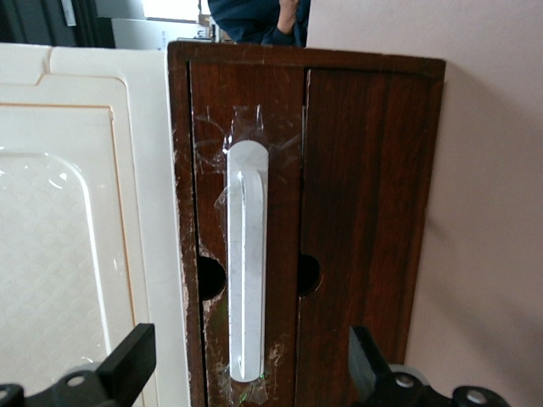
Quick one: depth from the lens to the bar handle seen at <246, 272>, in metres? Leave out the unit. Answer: 0.228
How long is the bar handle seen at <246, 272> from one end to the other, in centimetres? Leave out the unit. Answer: 18.9
